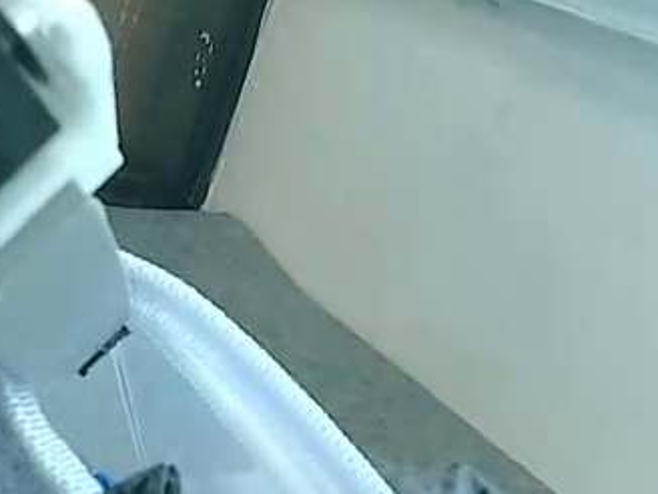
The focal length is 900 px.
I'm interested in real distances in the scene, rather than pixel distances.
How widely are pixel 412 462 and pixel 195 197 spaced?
1.135 feet

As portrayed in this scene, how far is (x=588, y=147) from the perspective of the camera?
52.0 centimetres

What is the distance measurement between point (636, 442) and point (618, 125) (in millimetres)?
170

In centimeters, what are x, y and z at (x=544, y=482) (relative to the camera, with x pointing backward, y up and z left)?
(-53.1, -13.7, -12.5)

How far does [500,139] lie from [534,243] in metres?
0.07

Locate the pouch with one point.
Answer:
[227, 420]

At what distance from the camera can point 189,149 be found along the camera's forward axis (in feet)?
2.43

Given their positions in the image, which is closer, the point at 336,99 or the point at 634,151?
the point at 634,151

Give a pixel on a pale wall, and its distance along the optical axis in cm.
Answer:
[628,278], 50.2 cm

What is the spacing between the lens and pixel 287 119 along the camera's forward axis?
0.69 m

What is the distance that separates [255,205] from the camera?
0.72 m

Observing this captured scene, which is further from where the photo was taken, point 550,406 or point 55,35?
point 550,406

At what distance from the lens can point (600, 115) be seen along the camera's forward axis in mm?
516

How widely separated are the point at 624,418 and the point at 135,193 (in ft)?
1.38

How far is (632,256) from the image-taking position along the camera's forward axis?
50.1 centimetres

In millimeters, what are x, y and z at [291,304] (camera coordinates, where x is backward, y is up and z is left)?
(-650, -41, 27)

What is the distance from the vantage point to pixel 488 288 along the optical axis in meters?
0.56

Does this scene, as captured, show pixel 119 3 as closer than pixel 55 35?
No

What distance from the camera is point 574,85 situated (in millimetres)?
528
